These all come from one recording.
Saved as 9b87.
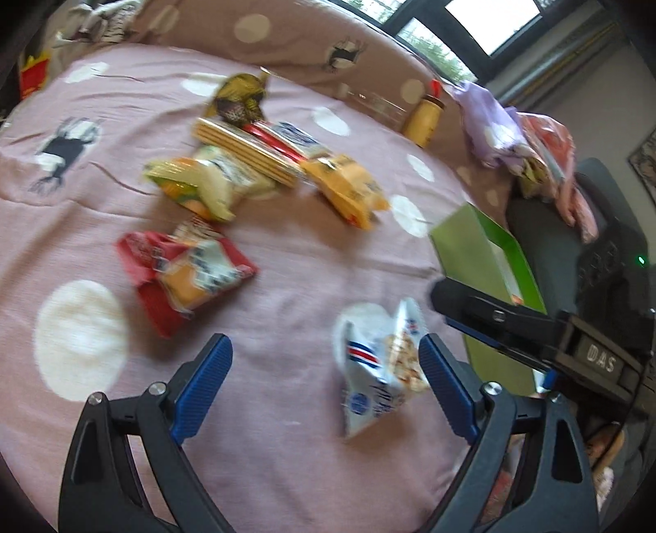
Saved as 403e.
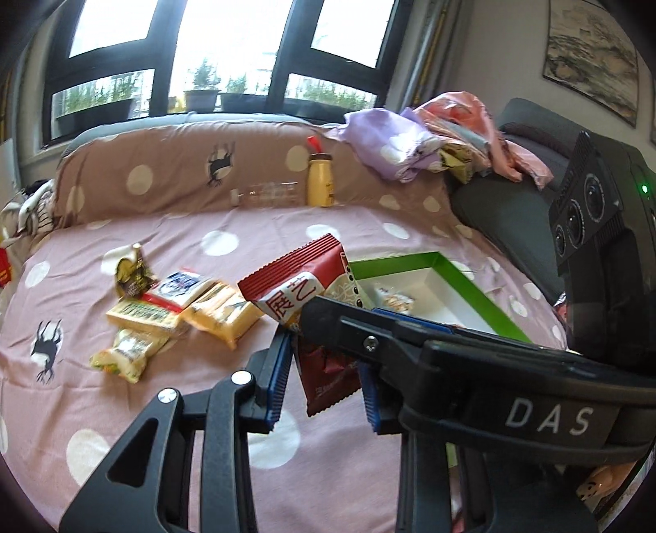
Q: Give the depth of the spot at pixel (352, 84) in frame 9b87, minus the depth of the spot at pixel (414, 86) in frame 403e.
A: -61.9 centimetres
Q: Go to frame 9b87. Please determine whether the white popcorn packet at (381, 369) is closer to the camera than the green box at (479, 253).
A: Yes
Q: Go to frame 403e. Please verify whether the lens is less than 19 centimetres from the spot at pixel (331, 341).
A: Yes
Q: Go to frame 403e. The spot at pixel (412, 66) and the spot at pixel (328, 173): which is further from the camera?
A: The spot at pixel (412, 66)
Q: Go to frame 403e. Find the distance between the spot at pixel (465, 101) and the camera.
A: Approximately 69.5 centimetres
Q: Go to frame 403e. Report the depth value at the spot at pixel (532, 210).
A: Approximately 65.0 centimetres
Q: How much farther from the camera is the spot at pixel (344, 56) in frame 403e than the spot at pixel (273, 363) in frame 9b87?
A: 89.4 centimetres
